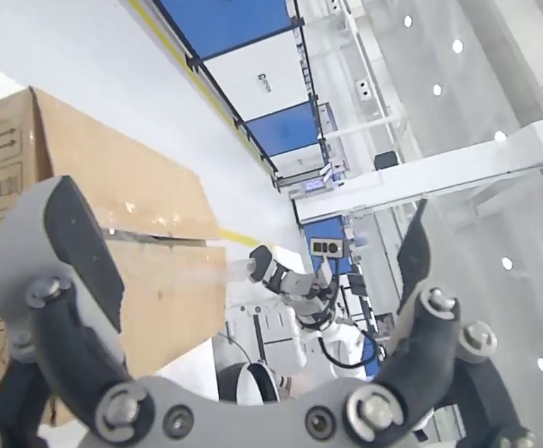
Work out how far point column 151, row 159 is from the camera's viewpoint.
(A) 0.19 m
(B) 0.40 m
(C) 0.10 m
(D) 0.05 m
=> (B)
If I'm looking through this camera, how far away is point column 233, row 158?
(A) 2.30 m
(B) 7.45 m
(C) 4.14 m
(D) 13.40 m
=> (C)
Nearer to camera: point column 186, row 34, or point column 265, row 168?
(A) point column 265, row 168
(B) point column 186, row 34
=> (B)
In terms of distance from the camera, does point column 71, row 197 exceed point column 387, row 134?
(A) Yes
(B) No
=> (B)
